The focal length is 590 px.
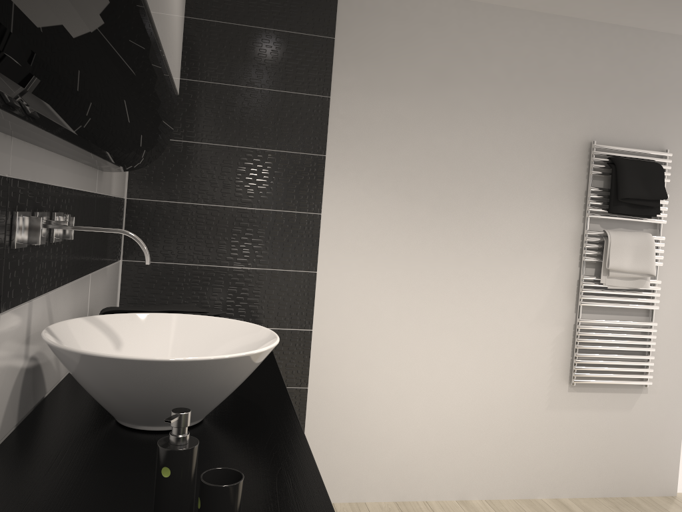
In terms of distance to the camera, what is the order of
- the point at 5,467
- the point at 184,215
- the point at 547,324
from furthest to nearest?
the point at 547,324, the point at 184,215, the point at 5,467

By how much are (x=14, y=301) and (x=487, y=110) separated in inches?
93.5

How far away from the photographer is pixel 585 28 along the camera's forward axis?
3083mm

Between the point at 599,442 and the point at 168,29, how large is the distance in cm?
298

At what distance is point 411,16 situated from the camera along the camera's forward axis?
289 centimetres

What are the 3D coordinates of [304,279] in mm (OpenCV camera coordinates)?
(-174, 203, 2825)

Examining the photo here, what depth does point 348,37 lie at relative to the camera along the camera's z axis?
9.29 feet

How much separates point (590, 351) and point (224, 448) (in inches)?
96.1

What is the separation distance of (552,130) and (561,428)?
1.57 meters

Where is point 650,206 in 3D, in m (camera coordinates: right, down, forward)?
(1.61, -0.16, 3.08)

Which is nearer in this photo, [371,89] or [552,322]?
[371,89]

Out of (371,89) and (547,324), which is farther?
(547,324)

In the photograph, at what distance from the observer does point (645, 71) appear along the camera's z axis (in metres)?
3.16

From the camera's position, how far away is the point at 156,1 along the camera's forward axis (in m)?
1.21

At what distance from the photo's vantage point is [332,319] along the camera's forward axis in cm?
286

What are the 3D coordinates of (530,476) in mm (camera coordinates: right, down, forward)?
(997, 1261, 3107)

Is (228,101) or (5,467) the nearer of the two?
(5,467)

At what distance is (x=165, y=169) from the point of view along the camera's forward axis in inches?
105

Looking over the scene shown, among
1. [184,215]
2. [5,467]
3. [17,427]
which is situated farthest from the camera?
[184,215]

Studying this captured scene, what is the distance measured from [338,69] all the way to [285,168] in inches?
21.3

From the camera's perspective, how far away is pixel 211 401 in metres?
1.36

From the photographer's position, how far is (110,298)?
2.45 metres

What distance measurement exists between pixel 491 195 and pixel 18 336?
2.29 meters
